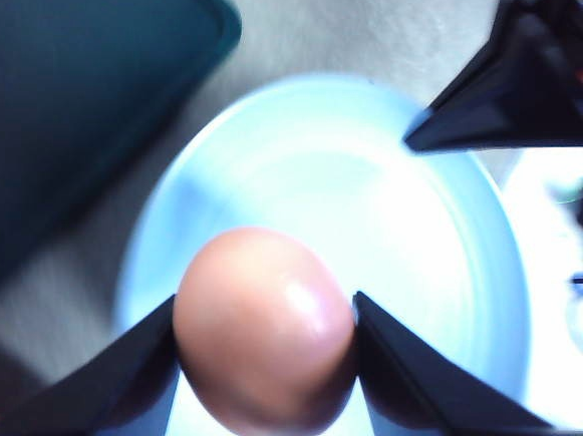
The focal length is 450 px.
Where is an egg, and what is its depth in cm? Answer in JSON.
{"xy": [264, 326], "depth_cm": 9.0}
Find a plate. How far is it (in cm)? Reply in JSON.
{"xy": [393, 205], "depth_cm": 23.2}
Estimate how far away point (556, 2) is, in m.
0.164
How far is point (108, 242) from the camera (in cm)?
26.2
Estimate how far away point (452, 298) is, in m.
0.232
